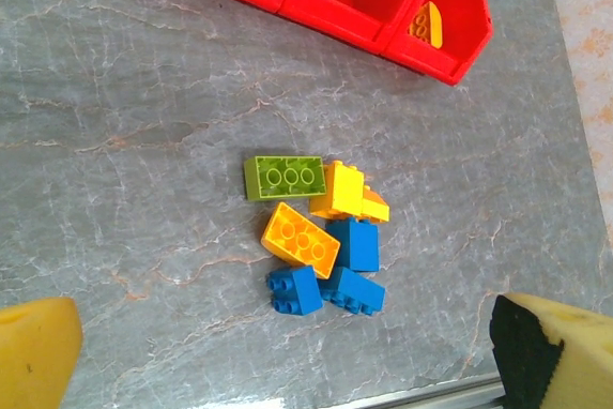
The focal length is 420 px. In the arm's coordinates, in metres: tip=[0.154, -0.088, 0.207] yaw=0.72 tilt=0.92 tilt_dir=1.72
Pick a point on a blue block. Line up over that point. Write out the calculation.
Blue block: at (295, 290)
Spot straight below the gripper: (95, 297)
Offset right in the image ≈ 0.127 m
Offset up in the image ≈ 0.003 m
Image right, in the arm's axes = (cos(yaw), sin(yaw)) = (cos(0.72), sin(0.72)) = (0.752, 0.659)
Image up, in the arm's axes = (-sin(yaw), cos(yaw)) = (-0.659, 0.752)
Move = offset right * image right + offset up * image up = 0.127 * (0.752, 0.659) + 0.003 * (-0.659, 0.752) = (0.094, 0.086) m
Goal = tip + move = (0.154, -0.088) + (0.094, 0.086) = (0.248, -0.002) m
Distance to move = sqrt(0.094^2 + 0.086^2) = 0.127 m
Lined up to begin with (within 0.02 m)? 0.127 >= 0.02, so no
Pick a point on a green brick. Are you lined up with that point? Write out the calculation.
Green brick: at (272, 176)
Spot straight below the gripper: (95, 297)
Offset right in the image ≈ 0.119 m
Offset up in the image ≈ 0.089 m
Image right, in the arm's axes = (cos(yaw), sin(yaw)) = (cos(0.72), sin(0.72)) = (0.752, 0.659)
Image up, in the arm's axes = (-sin(yaw), cos(yaw)) = (-0.659, 0.752)
Move = offset right * image right + offset up * image up = 0.119 * (0.752, 0.659) + 0.089 * (-0.659, 0.752) = (0.031, 0.145) m
Goal = tip + move = (0.154, -0.088) + (0.031, 0.145) = (0.185, 0.057) m
Distance to move = sqrt(0.031^2 + 0.145^2) = 0.148 m
Lined up (within 0.02 m)? 0.148 >= 0.02, so no
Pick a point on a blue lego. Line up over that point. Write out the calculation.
Blue lego: at (359, 251)
Spot straight below the gripper: (95, 297)
Offset right in the image ≈ 0.189 m
Offset up in the image ≈ 0.032 m
Image right, in the arm's axes = (cos(yaw), sin(yaw)) = (cos(0.72), sin(0.72)) = (0.752, 0.659)
Image up, in the arm's axes = (-sin(yaw), cos(yaw)) = (-0.659, 0.752)
Move = offset right * image right + offset up * image up = 0.189 * (0.752, 0.659) + 0.032 * (-0.659, 0.752) = (0.121, 0.149) m
Goal = tip + move = (0.154, -0.088) + (0.121, 0.149) = (0.275, 0.061) m
Distance to move = sqrt(0.121^2 + 0.149^2) = 0.192 m
Lined up to begin with (within 0.02 m)? 0.192 >= 0.02, so no
